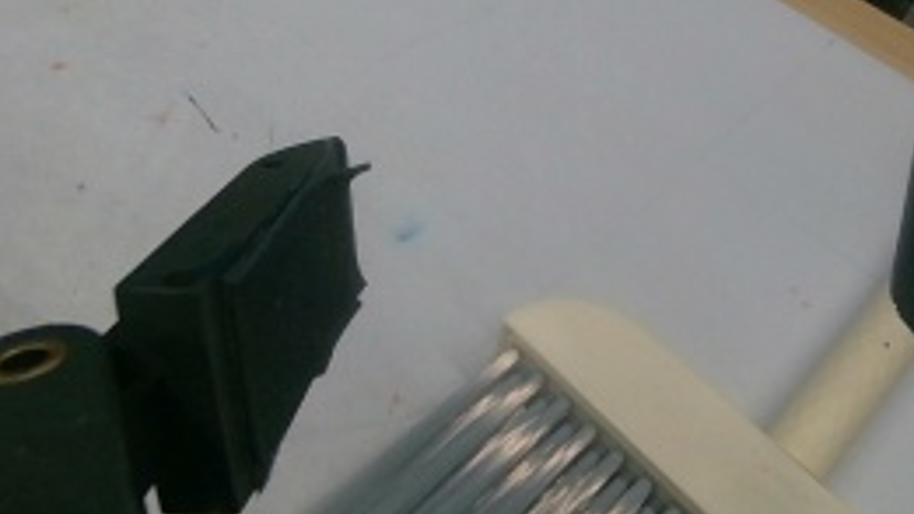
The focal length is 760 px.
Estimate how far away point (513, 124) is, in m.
0.30
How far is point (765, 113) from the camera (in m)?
0.34
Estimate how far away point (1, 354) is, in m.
0.06
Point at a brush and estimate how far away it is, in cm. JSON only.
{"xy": [586, 470], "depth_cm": 19.3}
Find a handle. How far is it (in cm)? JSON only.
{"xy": [831, 407], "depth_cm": 24.0}
